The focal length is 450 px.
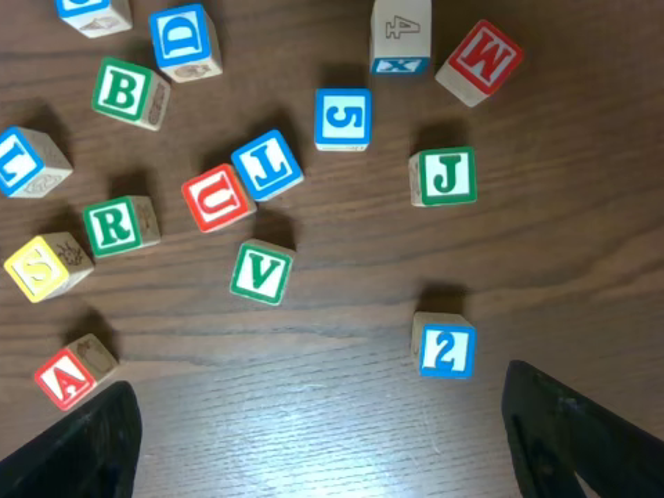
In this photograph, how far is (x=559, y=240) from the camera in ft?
0.92

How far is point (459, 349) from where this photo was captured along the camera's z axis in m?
0.26

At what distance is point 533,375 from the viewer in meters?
0.09

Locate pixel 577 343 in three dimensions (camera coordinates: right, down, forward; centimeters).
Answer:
(15.2, 5.9, 28.7)

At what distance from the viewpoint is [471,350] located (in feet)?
0.84

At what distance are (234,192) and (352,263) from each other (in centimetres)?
8.5

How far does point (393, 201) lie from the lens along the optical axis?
0.28 meters

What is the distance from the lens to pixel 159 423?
0.29 meters

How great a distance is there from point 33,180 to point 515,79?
28.9 centimetres

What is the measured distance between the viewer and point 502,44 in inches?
9.45

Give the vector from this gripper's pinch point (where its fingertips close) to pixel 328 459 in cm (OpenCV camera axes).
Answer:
(0.3, 10.4, 19.9)

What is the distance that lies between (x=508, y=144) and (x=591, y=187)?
0.185 feet

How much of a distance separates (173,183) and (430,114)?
0.537 ft

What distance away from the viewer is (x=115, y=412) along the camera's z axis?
0.08 meters

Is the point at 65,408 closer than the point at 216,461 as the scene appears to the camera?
Yes

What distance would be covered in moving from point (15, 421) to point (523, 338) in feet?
1.11

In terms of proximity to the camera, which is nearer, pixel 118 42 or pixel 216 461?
pixel 118 42

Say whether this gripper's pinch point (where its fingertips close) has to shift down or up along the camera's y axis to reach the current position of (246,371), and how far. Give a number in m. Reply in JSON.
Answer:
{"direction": "down", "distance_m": 0.045}

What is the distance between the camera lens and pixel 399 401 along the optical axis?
290 millimetres

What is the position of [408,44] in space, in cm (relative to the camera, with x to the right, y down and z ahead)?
(4.1, -10.8, 24.0)

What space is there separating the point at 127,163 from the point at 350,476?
0.812ft

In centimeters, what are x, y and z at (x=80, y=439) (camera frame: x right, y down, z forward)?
(-4.1, 3.1, 7.1)

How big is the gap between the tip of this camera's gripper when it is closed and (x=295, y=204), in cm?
19.4

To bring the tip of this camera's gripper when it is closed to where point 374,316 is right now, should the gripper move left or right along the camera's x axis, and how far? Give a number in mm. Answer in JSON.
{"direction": "right", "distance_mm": 32}
